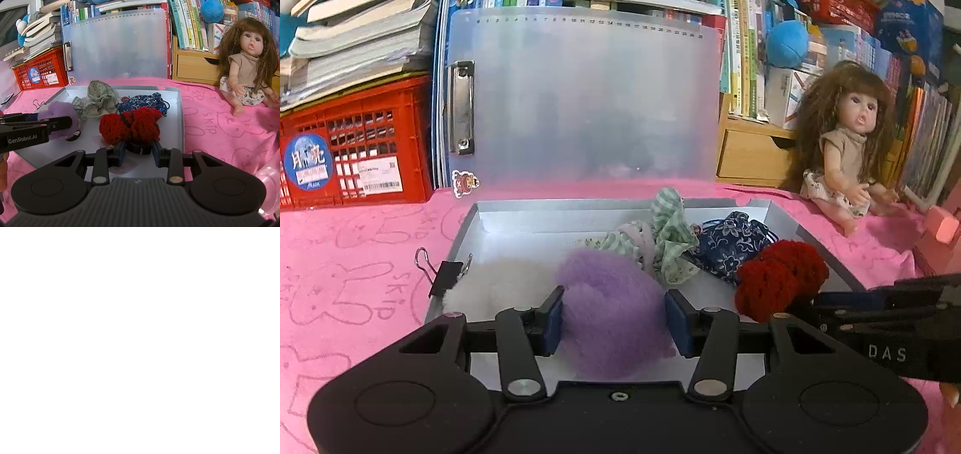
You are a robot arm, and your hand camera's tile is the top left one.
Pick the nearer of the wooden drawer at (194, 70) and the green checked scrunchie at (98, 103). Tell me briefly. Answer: The green checked scrunchie is nearer the lens.
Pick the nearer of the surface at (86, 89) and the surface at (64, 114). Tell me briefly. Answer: The surface at (64, 114) is nearer the lens.
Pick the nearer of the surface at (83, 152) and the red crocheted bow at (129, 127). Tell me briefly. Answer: The surface at (83, 152) is nearer the lens.
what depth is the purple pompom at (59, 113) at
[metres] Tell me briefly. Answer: 0.183 metres.
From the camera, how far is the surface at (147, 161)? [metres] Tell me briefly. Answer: I'd say 0.166 metres.
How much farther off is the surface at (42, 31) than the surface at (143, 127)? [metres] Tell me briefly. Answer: I'd say 0.136 metres.
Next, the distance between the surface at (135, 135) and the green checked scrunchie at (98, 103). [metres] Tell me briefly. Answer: Looks like 0.103 metres.
